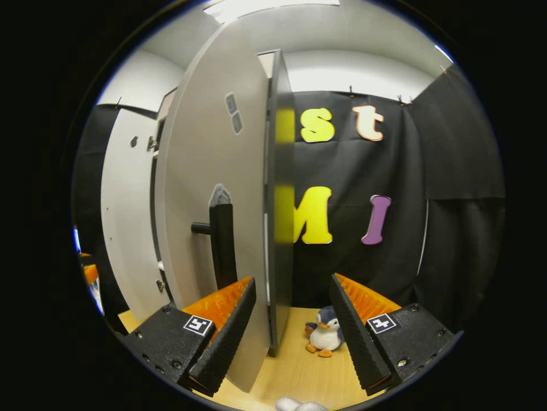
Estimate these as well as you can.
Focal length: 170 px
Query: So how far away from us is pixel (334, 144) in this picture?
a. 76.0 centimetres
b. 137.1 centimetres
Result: a
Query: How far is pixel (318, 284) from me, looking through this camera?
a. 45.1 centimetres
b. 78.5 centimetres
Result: b
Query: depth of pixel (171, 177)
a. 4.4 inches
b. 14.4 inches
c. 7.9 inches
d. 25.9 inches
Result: a
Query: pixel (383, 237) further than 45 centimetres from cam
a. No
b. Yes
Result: b
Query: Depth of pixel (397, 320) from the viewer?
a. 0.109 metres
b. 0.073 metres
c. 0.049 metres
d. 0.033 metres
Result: c
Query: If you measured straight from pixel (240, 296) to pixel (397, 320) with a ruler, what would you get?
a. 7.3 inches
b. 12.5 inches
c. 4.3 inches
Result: c
